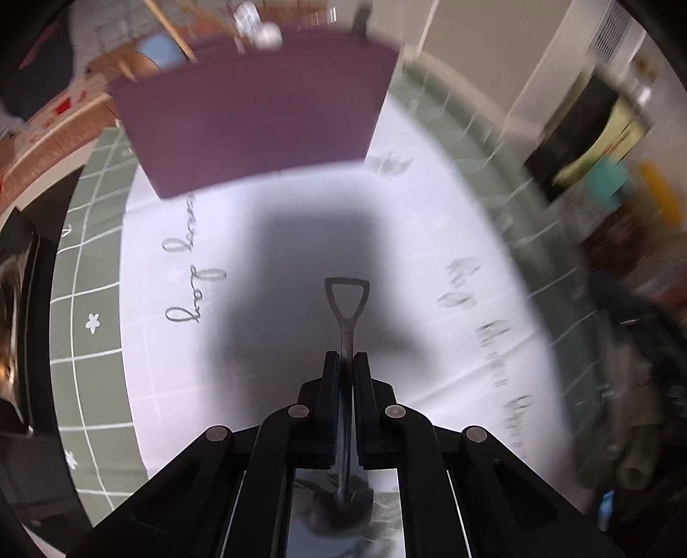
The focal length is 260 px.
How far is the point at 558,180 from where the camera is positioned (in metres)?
0.210

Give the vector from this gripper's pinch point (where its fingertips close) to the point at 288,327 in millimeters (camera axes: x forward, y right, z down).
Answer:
(17, -32, -14)

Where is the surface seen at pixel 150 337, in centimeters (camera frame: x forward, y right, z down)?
(12.9, -12.0, 2.9)

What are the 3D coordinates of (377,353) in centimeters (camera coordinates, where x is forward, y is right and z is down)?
(14.9, 1.9, 3.6)

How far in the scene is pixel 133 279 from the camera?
0.139m

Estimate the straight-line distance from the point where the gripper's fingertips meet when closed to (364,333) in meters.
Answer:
0.027

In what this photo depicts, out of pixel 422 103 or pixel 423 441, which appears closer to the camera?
pixel 423 441

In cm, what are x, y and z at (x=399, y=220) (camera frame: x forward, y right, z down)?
(18.8, 4.1, -5.2)

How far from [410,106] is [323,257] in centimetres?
25.3

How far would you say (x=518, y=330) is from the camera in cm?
17.0

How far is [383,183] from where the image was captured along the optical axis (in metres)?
0.201

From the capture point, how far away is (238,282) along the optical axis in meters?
0.152

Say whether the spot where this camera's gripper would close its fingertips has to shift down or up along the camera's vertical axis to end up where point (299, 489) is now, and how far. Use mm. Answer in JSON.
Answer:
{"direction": "down", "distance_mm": 74}

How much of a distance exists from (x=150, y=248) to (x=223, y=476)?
16.3 centimetres

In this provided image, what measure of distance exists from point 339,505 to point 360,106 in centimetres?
25.0

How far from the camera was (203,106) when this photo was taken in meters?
0.110

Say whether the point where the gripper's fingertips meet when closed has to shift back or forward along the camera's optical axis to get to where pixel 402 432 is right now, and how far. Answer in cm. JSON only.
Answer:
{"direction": "back", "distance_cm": 6.2}

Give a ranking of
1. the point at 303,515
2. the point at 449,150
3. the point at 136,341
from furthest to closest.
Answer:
the point at 449,150
the point at 136,341
the point at 303,515

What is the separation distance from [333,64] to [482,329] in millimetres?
197

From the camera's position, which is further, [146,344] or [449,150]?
[449,150]

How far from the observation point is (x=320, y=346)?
146 mm

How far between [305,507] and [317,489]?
15 millimetres

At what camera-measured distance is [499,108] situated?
0.203 metres

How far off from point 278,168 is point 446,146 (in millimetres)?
182

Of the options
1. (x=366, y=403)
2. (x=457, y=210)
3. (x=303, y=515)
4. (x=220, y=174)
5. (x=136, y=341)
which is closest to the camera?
(x=366, y=403)

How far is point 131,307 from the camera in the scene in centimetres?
13.3

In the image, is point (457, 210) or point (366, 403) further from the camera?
point (457, 210)
